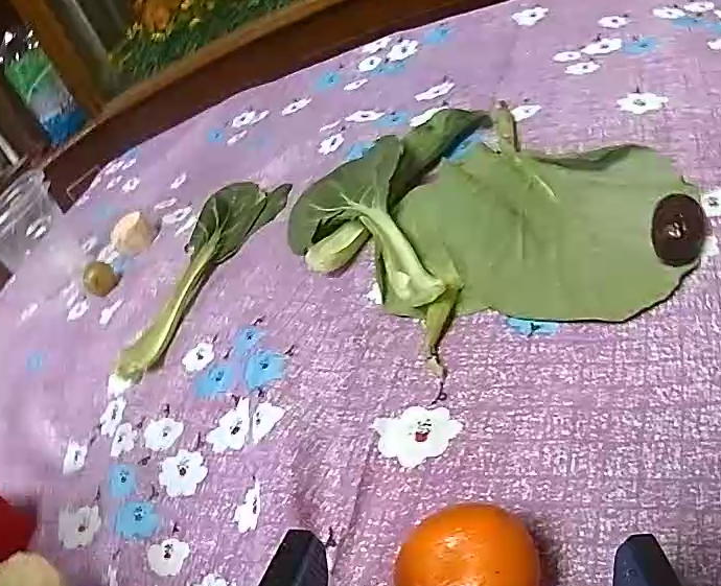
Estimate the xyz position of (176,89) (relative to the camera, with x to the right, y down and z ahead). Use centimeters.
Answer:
(-41.3, -45.1, 132.6)

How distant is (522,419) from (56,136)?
1.536 m

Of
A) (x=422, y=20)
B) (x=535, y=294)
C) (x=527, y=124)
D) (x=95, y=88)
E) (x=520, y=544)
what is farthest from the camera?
(x=95, y=88)

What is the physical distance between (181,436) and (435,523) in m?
0.147

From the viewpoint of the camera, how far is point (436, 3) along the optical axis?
43.40 inches

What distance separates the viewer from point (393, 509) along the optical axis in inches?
6.91

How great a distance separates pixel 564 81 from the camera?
34.7 centimetres

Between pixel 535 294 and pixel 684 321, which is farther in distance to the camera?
pixel 535 294

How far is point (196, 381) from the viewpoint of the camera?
278 mm

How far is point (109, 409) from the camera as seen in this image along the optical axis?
0.981 feet

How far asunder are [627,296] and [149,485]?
19.2 cm

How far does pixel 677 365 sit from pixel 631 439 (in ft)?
0.094

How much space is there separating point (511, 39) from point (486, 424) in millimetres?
336

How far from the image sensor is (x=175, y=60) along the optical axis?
132.7 cm

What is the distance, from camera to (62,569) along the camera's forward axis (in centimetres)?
22.7

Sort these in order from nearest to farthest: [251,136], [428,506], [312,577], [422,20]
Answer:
[312,577] → [428,506] → [251,136] → [422,20]

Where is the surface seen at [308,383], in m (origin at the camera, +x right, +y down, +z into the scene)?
(-0.019, 0.033, 0.236)

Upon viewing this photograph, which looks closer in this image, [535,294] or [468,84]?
[535,294]

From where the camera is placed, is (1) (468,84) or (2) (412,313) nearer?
(2) (412,313)

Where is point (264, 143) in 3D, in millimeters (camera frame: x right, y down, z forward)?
(-77, -118, 494)

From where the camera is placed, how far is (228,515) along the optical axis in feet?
0.676

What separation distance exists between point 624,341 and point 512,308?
0.043 meters

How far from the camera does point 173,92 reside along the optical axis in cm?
133.1
